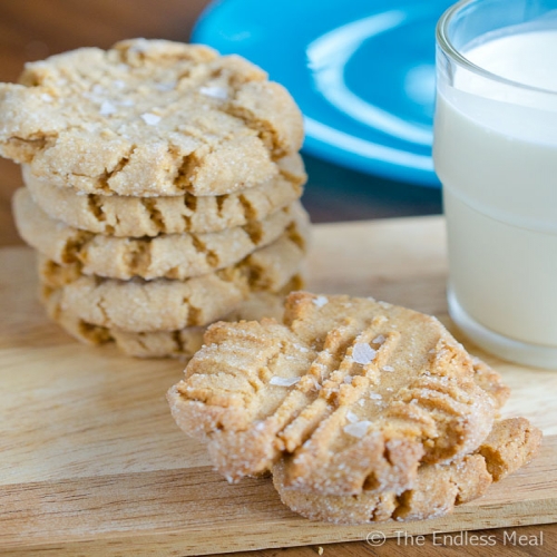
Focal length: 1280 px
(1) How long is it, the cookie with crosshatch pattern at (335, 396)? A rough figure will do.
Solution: 7 cm, roughly.
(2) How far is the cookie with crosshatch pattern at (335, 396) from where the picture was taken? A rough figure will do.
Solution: I'd say 26 cm.
